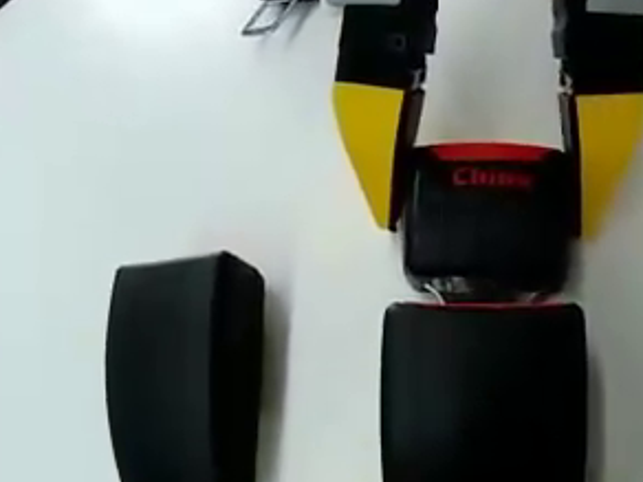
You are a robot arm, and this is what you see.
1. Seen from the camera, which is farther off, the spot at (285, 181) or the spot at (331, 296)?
the spot at (285, 181)
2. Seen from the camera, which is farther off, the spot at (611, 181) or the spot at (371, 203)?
the spot at (371, 203)
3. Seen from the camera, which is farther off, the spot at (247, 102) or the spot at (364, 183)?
the spot at (247, 102)
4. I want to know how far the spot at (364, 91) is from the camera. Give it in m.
0.125 meters
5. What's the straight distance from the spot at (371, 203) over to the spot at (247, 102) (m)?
0.097 meters
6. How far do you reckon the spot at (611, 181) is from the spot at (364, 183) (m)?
0.074 meters
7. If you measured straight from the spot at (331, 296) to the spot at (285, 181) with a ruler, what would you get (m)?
0.052 meters
